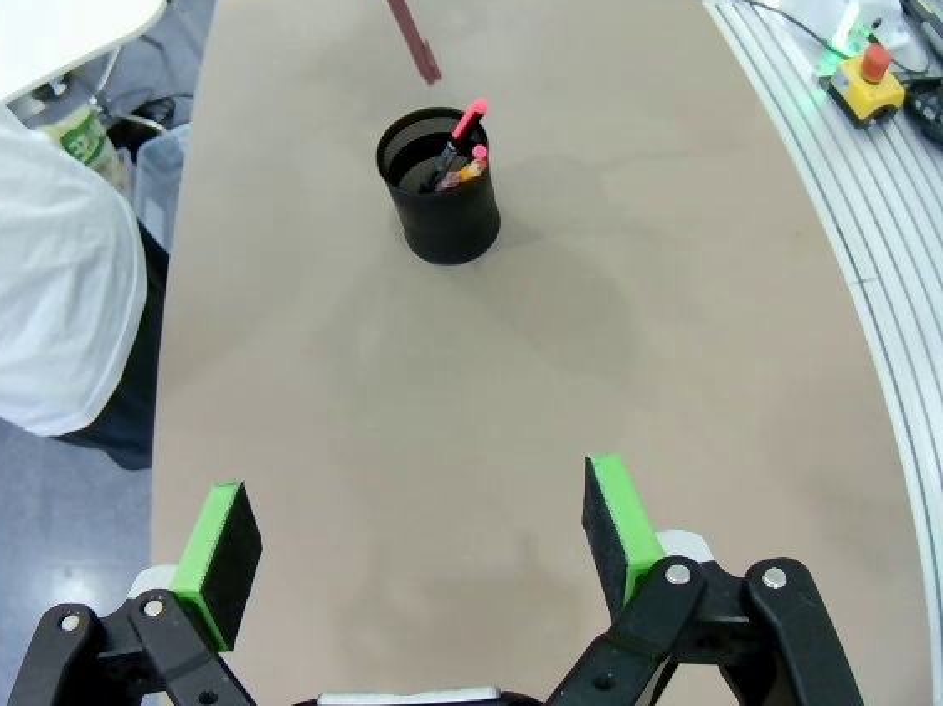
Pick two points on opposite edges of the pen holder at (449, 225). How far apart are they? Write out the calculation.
Physical size ≈ 12.7 cm
Edge pixels: (412, 113), (471, 260)
Size in the image = √((471 - 412)² + (260 - 113)²) = 158 px
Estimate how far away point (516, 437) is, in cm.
42.9
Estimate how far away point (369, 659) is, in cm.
38.4
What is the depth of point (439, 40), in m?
0.61
